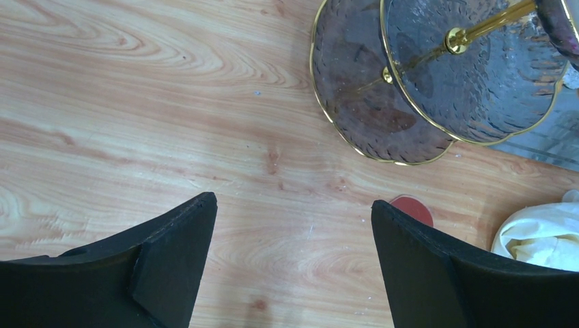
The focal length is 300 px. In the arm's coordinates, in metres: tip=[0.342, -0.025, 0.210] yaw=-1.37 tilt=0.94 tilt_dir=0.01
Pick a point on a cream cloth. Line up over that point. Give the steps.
Cream cloth: at (537, 235)
Going straight down, the gripper lands at: (251, 189)
Gap right in the picture ≈ 0.362 m
Gap up in the picture ≈ -0.055 m
Picture right, in the arm's axes = (cos(yaw), sin(yaw)) = (cos(-1.37), sin(-1.37)) = (0.199, -0.980)
Picture up, in the arm's axes = (-sin(yaw), cos(yaw)) = (0.980, 0.199)
Move = gap right × picture right + gap up × picture up = 0.362 × (0.199, -0.980) + (-0.055) × (0.980, 0.199) = (0.018, -0.366) m
New position = tip + move = (0.342, -0.025) + (0.018, -0.366) = (0.360, -0.391) m
Distance to move = √(0.018² + (-0.366)²) = 0.366 m
Lined up before moving (within 0.02 m)? 0.366 ≥ 0.02, so no
